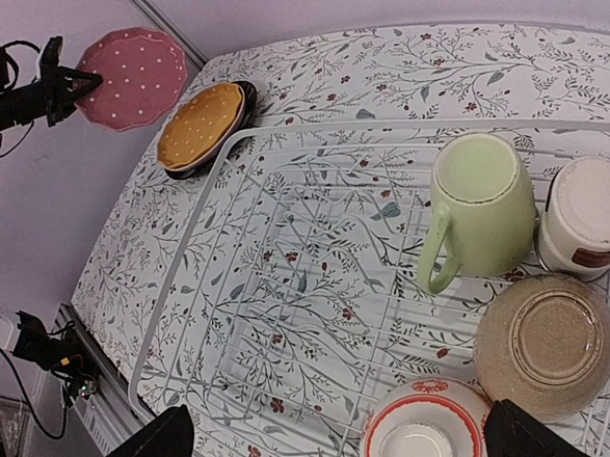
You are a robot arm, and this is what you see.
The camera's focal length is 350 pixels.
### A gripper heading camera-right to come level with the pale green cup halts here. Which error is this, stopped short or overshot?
Stopped short

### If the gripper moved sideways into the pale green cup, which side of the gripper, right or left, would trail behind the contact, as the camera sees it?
Left

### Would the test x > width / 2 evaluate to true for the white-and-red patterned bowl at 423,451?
Yes

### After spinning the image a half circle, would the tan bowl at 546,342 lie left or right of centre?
Left

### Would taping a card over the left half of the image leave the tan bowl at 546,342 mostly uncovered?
Yes

